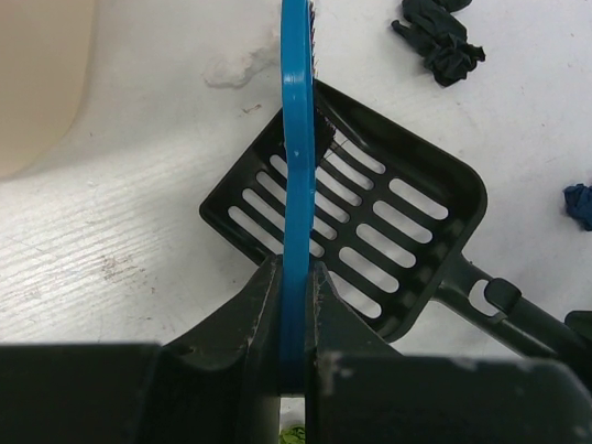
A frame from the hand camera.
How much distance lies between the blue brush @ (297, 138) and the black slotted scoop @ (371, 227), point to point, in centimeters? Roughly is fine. About 10 centimeters.
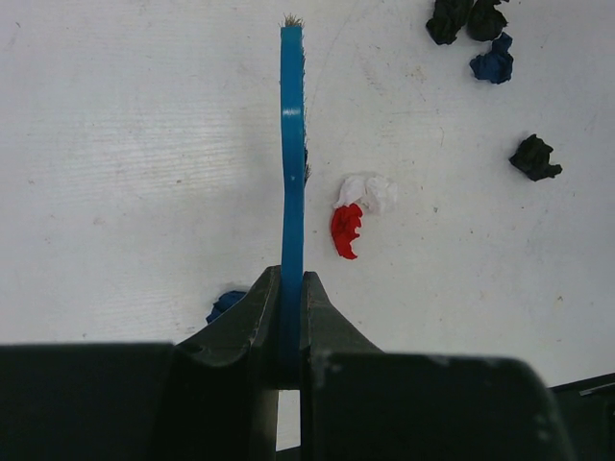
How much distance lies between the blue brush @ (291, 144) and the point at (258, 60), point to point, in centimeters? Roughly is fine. About 21 centimeters.
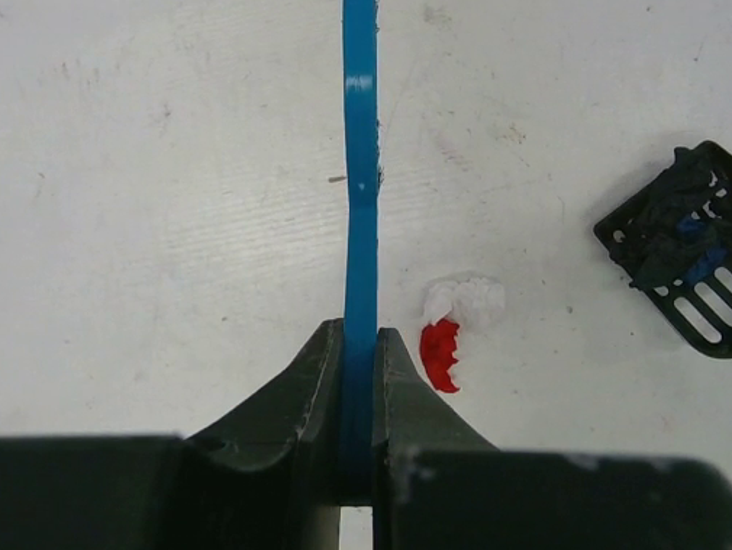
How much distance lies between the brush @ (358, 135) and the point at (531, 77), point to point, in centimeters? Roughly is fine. About 29 centimeters.
